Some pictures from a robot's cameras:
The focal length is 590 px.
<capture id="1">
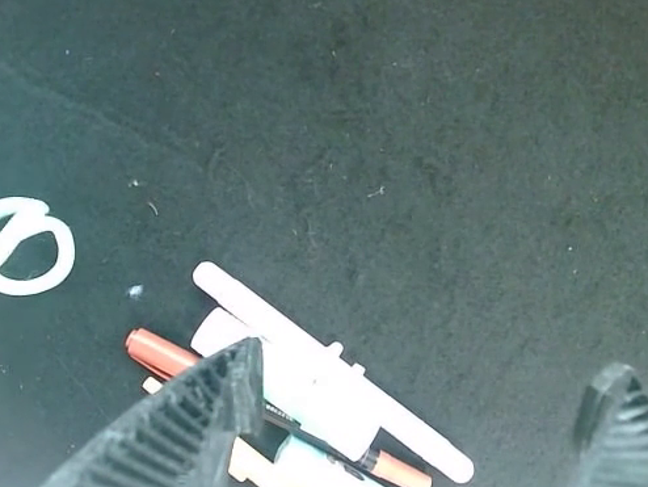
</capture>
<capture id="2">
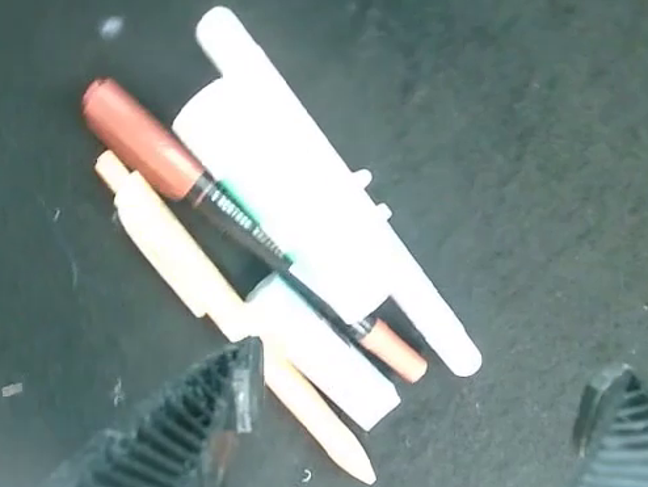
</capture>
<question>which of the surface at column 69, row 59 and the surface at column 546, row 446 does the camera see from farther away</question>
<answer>the surface at column 546, row 446</answer>
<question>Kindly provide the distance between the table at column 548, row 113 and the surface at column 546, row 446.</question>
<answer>11.9 cm</answer>
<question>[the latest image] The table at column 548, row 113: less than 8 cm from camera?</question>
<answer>no</answer>
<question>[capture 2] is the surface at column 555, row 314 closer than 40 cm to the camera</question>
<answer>yes</answer>
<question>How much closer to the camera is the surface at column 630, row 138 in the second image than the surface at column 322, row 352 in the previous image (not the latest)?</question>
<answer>4.1 cm</answer>
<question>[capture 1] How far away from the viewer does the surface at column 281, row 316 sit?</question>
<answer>24.6 cm</answer>
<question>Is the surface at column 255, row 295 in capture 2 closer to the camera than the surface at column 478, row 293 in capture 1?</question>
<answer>yes</answer>
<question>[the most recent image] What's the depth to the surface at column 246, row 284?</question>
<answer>19.8 cm</answer>
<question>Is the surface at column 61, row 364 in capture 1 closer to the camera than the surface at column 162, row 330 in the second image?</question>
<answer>no</answer>
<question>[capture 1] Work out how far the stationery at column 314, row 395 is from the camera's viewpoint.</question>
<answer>23.9 cm</answer>
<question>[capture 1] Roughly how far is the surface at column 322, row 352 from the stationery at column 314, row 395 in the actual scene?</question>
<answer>1.8 cm</answer>
